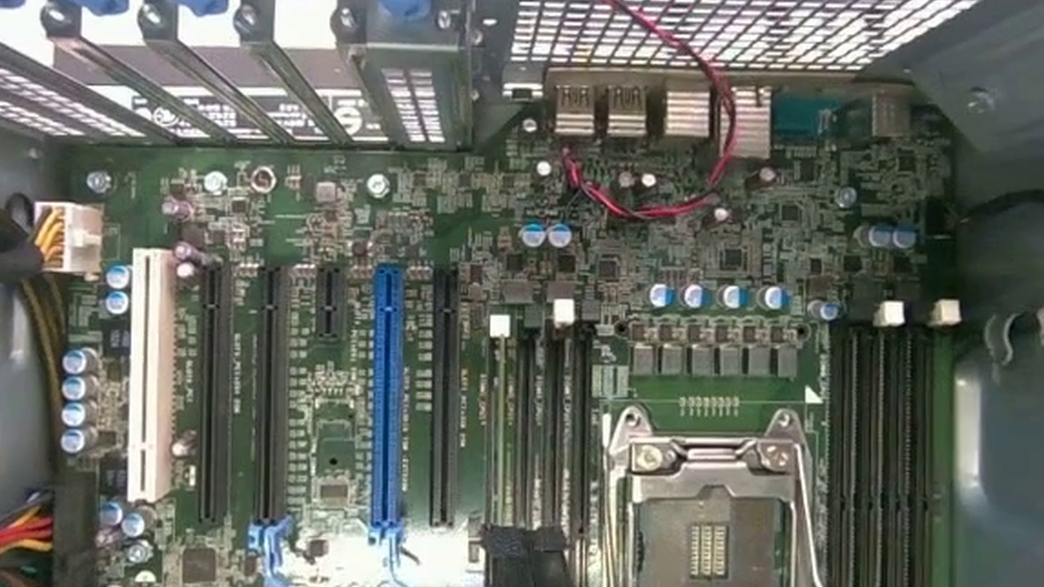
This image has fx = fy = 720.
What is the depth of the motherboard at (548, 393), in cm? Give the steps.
Actual span ≈ 31.0 cm
Edges: (83, 405), (935, 384)
Apparent span = √((935 - 83)² + (405 - 384)²) = 852 px
Depth = focal length × actual span / apparent span = 720 × 31.0 / 852 = 26.2 cm
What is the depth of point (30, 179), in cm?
24.8
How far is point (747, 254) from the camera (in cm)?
26.5
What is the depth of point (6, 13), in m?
0.15
